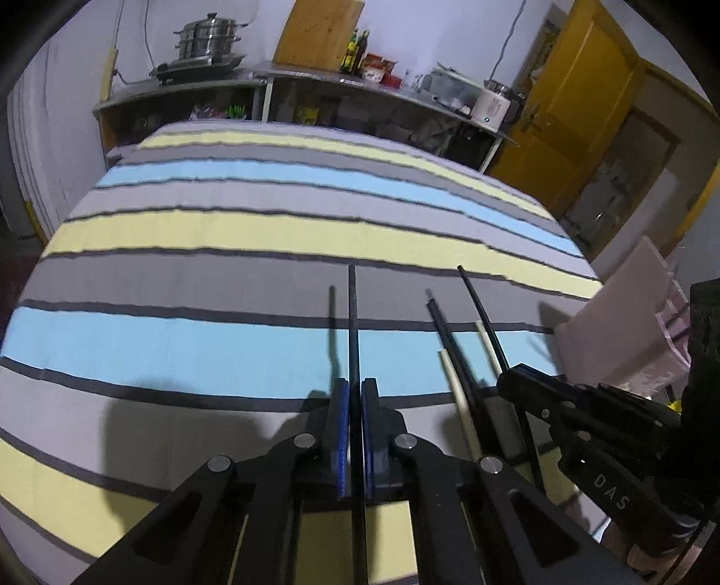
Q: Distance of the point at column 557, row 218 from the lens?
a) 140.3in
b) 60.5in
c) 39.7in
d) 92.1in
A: b) 60.5in
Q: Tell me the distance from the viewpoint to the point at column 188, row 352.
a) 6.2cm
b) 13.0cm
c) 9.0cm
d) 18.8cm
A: b) 13.0cm
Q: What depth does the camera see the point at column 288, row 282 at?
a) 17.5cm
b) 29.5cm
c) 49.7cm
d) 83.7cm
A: a) 17.5cm
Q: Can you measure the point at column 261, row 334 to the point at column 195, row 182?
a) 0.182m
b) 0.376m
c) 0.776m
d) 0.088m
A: a) 0.182m
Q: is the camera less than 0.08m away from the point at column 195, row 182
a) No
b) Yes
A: a) No
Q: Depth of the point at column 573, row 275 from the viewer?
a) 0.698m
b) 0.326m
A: b) 0.326m
